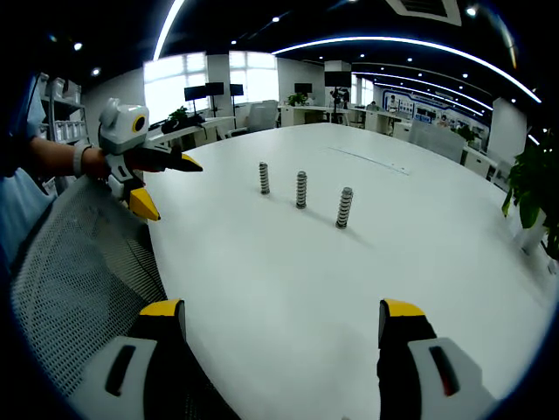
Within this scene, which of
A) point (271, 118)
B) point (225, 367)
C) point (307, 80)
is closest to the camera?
point (225, 367)

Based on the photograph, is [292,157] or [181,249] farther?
[292,157]

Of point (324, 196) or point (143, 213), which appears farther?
point (324, 196)

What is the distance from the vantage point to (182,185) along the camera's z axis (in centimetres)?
39.4

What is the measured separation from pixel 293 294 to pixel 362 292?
7.3cm

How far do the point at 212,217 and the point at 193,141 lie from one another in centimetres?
287.3

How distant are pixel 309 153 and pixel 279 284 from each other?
1.480ft

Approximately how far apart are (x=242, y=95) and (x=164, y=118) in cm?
210.3

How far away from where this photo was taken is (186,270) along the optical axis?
19.6 centimetres

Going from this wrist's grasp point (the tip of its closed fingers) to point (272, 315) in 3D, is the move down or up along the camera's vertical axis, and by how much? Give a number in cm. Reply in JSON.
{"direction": "down", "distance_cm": 3.2}

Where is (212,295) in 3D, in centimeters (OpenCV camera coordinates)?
(-7.5, 8.4, 17.1)

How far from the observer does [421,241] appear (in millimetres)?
218

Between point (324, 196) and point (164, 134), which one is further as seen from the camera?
point (164, 134)

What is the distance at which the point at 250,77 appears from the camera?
13.276ft

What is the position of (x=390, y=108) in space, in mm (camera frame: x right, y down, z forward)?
(4358, -4345, 5518)

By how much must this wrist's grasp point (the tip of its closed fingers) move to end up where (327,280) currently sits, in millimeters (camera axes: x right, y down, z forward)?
(43, 8, 59)

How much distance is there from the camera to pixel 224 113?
4165 millimetres

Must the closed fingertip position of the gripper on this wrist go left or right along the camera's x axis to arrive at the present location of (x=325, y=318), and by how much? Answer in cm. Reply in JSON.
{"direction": "right", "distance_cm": 3.6}

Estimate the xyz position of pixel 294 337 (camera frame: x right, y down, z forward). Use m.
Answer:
(0.010, 0.107, 0.136)

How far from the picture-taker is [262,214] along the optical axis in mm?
286

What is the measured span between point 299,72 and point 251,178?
6470mm

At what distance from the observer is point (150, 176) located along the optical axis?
48.3cm

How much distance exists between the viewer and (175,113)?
2170mm

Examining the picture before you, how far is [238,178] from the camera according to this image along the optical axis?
40.0 cm

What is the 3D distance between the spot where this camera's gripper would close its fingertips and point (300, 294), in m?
0.052

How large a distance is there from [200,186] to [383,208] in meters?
0.380

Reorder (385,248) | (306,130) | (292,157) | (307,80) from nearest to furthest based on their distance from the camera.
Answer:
(385,248) < (292,157) < (306,130) < (307,80)
